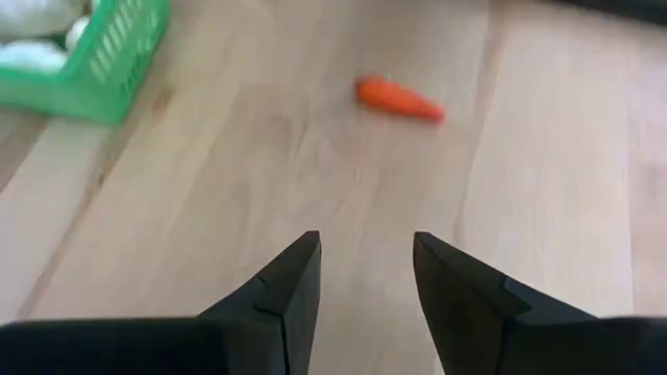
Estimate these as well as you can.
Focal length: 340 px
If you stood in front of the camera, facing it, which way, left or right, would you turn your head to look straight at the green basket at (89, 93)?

right

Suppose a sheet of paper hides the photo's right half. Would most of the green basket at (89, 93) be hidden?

no

